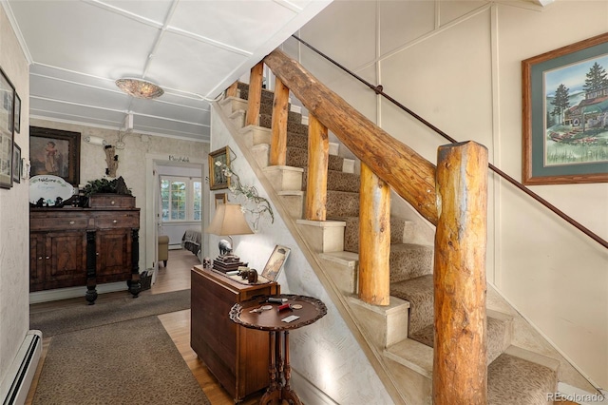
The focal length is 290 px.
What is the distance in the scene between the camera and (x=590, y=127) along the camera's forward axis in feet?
5.83

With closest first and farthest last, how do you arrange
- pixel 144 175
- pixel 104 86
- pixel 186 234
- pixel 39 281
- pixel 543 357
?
pixel 543 357 → pixel 104 86 → pixel 39 281 → pixel 144 175 → pixel 186 234

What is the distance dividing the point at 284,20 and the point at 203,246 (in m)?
4.35

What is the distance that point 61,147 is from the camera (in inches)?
173

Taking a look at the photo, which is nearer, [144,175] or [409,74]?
[409,74]

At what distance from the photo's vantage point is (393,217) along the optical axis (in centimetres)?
252

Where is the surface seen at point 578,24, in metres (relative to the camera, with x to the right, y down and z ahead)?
(1.68, -1.09, 1.79)

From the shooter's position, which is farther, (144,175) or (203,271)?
(144,175)

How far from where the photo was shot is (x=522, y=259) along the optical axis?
203 cm

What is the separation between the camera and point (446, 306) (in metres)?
1.10

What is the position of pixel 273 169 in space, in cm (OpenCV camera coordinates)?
(-24, -26, 228)

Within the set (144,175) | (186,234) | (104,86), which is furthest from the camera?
(186,234)

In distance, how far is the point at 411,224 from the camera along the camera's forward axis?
7.76ft

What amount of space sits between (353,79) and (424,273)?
2161mm

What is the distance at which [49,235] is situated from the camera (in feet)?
12.6

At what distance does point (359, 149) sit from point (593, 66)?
1.57 meters

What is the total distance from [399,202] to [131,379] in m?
2.62

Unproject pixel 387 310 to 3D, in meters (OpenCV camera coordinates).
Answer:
(0.41, 0.53, 1.44)

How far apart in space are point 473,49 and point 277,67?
1516mm

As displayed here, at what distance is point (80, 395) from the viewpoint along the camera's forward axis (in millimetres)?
2104

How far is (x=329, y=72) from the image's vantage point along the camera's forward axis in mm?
3473

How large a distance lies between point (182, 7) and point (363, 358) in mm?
2360
